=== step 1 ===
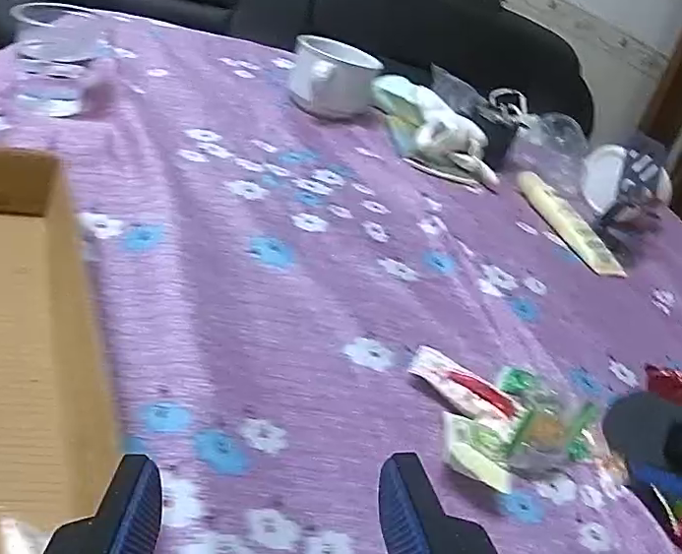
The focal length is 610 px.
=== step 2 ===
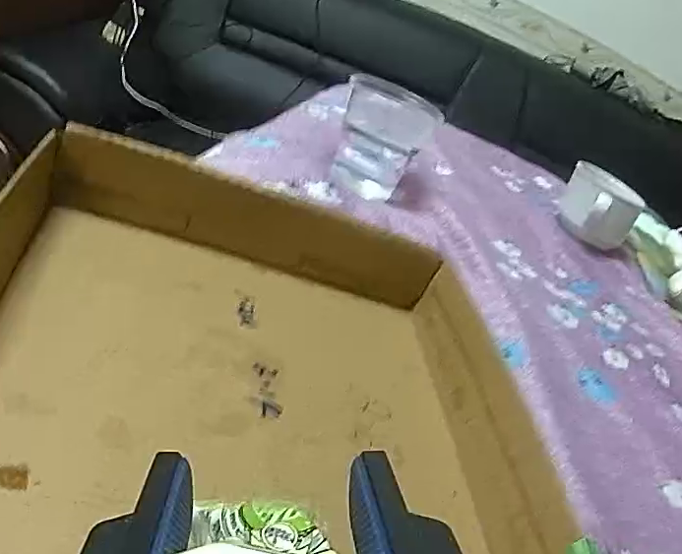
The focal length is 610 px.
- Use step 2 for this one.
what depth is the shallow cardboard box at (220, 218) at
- Roughly 0.282 meters from the viewpoint.
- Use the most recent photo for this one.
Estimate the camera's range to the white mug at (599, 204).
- It's roughly 0.547 meters from the lens.
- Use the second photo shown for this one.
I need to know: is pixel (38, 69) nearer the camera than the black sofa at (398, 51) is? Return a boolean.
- True
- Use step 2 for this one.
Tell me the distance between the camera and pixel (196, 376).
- Roughly 0.212 meters from the viewpoint.
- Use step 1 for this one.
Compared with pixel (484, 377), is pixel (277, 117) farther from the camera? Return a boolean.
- True
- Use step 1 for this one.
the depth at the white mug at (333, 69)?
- 0.550 meters from the camera.
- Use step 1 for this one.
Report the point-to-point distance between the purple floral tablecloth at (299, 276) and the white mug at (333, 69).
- Around 0.281 meters.
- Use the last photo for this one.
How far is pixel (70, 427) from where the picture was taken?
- Around 0.169 meters.
